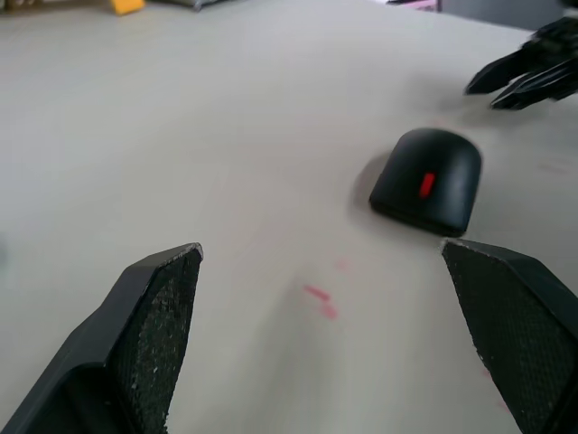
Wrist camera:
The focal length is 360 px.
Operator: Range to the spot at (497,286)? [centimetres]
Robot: 7.7
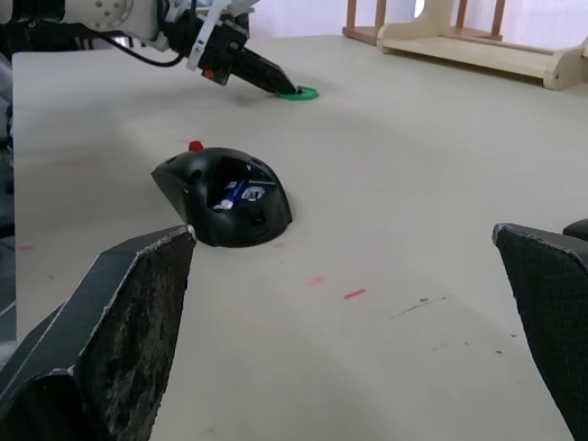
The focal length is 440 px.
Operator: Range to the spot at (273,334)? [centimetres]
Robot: 18.2
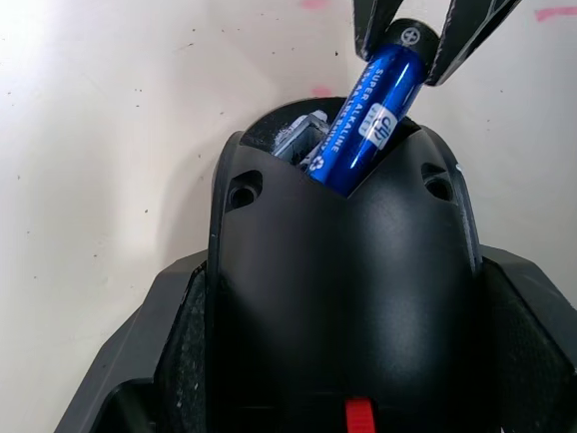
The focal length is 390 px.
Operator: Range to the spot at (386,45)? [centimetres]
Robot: 8.9
